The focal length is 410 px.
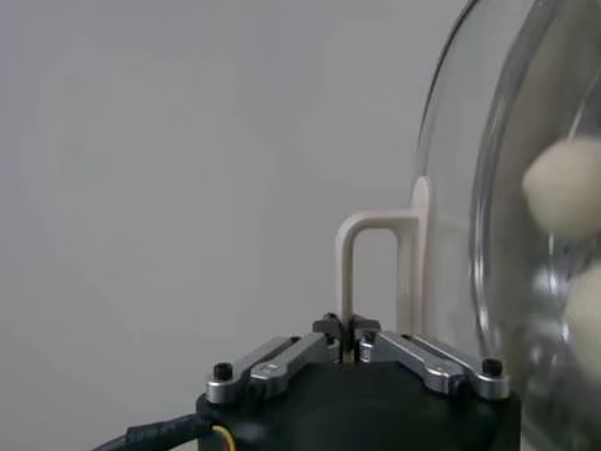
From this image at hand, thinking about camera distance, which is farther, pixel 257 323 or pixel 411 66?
pixel 257 323

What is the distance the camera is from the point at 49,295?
60.2 centimetres

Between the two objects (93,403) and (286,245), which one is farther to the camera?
(93,403)

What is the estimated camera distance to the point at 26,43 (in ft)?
1.796

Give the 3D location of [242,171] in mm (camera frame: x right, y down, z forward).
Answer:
(-79, -74, 563)

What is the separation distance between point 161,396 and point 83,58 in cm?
48.7

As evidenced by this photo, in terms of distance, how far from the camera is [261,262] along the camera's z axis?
581mm

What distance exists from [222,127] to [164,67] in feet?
0.355

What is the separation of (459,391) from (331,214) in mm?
424

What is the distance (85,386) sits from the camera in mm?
618

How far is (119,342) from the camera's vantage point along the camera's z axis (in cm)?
60.9

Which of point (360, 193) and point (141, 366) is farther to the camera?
point (141, 366)

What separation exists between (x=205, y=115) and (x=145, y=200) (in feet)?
0.478

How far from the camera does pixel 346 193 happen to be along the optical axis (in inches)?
22.06

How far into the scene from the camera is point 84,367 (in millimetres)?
615

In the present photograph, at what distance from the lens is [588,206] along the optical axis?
27.0 centimetres

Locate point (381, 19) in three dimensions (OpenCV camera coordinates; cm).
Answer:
(10.7, -27.0, 52.5)

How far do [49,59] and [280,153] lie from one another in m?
0.326

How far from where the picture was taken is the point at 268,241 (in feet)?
1.889

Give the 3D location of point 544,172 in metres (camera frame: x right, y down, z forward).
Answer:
(0.182, -0.040, 0.291)

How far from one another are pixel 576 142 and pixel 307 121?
33.6 cm
